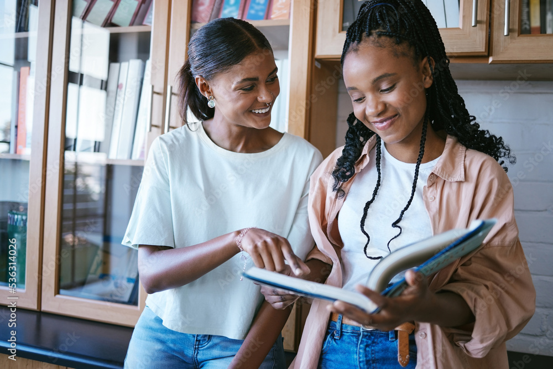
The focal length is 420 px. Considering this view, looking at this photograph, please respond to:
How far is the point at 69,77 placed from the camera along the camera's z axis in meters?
1.58

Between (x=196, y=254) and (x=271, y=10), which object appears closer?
(x=196, y=254)

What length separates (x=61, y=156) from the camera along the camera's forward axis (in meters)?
1.56

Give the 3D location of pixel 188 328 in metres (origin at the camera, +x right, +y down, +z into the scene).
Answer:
(-0.22, 0.36, 1.05)

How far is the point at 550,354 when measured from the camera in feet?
4.70

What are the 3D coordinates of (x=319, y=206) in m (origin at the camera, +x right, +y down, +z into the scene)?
(0.10, 0.05, 0.99)

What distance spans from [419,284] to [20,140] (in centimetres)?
164

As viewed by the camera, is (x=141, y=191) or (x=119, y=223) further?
(x=119, y=223)

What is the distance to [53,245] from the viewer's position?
156cm

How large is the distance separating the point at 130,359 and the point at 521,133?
56.5 inches

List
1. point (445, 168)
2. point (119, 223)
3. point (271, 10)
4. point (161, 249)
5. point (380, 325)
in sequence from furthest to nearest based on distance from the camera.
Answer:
point (119, 223), point (271, 10), point (161, 249), point (445, 168), point (380, 325)

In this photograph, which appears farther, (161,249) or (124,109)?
(124,109)

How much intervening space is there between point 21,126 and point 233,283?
3.84 ft

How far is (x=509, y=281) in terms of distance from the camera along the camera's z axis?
0.80 meters

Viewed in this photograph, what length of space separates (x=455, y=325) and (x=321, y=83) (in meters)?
0.88

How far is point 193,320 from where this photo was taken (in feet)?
3.48

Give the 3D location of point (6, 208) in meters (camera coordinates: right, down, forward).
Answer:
(-1.12, 0.10, 1.72)

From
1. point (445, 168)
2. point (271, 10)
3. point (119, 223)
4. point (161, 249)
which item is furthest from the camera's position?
point (119, 223)

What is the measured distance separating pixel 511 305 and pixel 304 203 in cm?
52

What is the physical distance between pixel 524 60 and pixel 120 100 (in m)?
1.36

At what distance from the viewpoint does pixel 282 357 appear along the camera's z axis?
44.2 inches

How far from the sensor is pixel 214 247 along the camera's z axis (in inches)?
36.8

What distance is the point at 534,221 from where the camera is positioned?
144 centimetres
